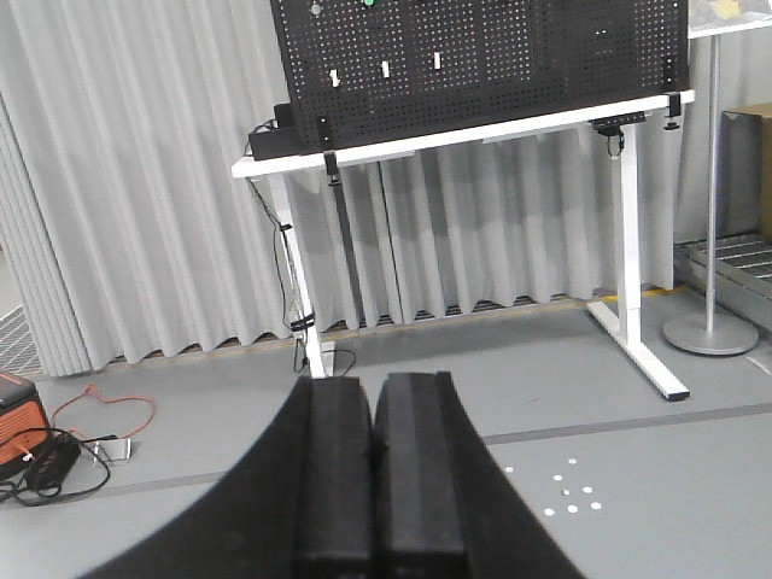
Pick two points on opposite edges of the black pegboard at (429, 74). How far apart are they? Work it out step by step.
Real span: about 98.5 cm
Opposite edges: (286, 74), (686, 74)
Span in the image = 686 - 286 = 400 px
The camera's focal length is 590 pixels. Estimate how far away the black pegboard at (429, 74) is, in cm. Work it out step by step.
Distance from the camera = focal length * real span / span in the image = 590 * 98.5 / 400 = 145.3 cm
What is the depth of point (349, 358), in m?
2.241
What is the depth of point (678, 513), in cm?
129.8
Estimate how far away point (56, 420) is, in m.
2.150
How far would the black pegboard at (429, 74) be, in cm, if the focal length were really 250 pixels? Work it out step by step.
Distance from the camera = focal length * real span / span in the image = 250 * 98.5 / 400 = 61.6 cm
